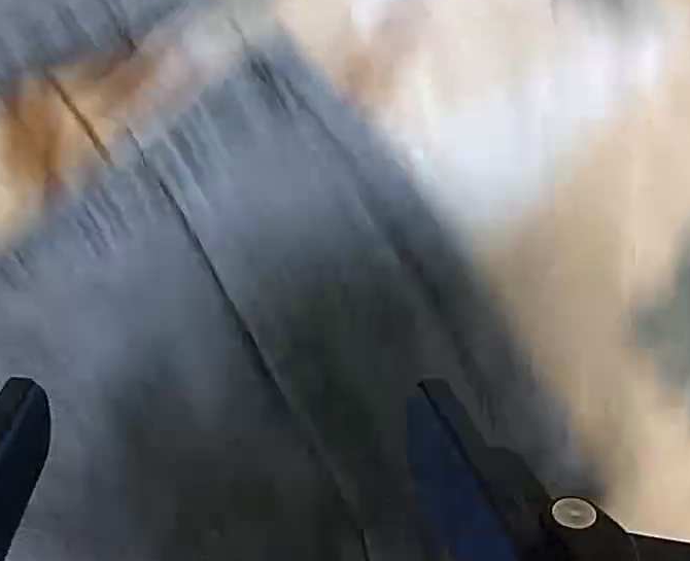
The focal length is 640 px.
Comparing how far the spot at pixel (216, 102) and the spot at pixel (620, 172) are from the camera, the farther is the spot at pixel (216, 102).
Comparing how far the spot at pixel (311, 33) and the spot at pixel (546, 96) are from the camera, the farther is the spot at pixel (311, 33).
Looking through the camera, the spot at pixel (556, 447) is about 15.1 cm away.
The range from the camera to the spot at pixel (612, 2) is 16.4 cm.
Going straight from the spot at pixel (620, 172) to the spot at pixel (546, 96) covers 3.0 cm.
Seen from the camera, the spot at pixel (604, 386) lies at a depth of 14.9 cm.
